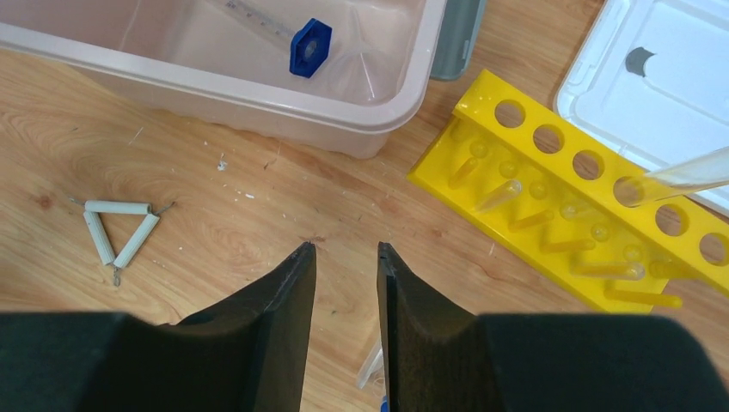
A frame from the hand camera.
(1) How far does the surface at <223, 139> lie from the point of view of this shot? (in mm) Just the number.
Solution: 358
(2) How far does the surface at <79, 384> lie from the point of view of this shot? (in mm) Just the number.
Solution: 30
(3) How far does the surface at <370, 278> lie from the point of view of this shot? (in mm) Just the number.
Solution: 329
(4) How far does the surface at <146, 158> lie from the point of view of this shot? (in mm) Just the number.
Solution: 356
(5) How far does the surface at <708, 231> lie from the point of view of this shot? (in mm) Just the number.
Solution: 241
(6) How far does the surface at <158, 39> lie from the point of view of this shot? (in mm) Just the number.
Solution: 366
